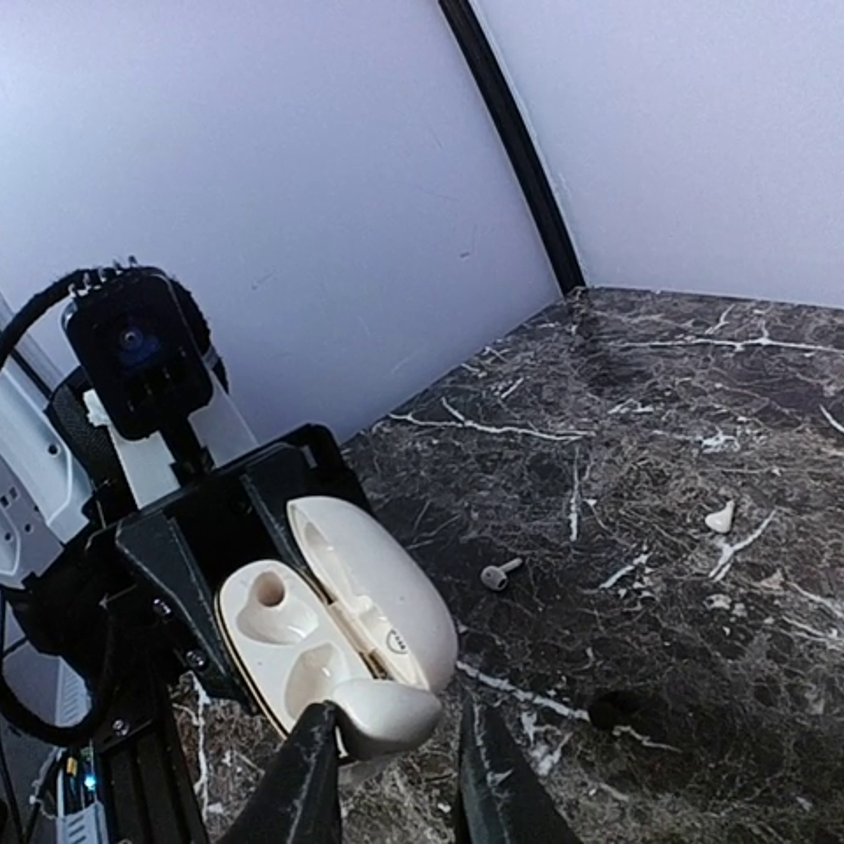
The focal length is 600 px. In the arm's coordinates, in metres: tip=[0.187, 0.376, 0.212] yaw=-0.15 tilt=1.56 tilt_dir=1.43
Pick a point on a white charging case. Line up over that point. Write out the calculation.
White charging case: at (356, 633)
Going straight down, the gripper lands at: (398, 729)
Gap right in the picture ≈ -0.008 m
Gap up in the picture ≈ 0.023 m
Picture right, in the arm's axes = (cos(yaw), sin(yaw)) = (cos(-0.15), sin(-0.15)) = (0.989, -0.149)
Picture up, in the arm's axes = (-sin(yaw), cos(yaw)) = (0.149, 0.989)
Move = gap right × picture right + gap up × picture up = -0.008 × (0.989, -0.149) + 0.023 × (0.149, 0.989) = (-0.004, 0.024) m
Goal = tip + move = (0.187, 0.376) + (-0.004, 0.024) = (0.183, 0.400) m
Distance to move = √((-0.004)² + 0.024²) = 0.024 m
Lined up already (within 0.02 m)? 0.024 ≥ 0.02, so no
